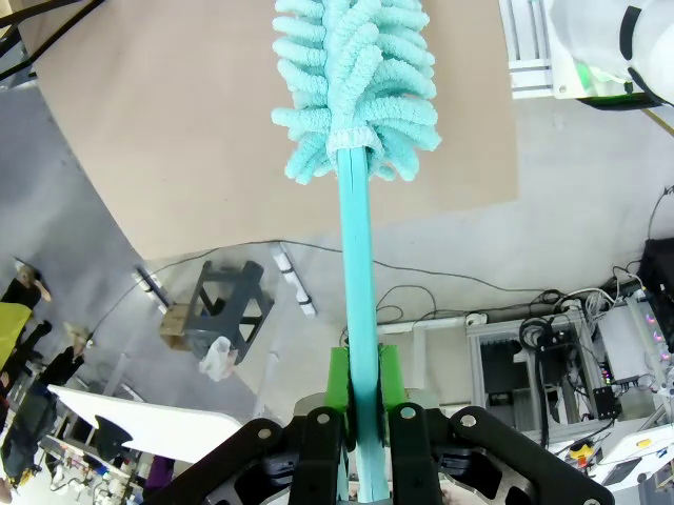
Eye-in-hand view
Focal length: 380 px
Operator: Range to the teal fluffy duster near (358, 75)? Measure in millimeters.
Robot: 111 millimeters
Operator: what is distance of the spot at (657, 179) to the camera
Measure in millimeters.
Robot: 1160 millimeters
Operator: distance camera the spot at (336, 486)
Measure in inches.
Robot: 3.0 inches
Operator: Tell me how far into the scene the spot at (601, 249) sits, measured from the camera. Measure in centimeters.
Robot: 144.9 centimeters
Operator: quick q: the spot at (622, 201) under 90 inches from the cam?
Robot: Yes
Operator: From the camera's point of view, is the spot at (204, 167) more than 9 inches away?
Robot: Yes
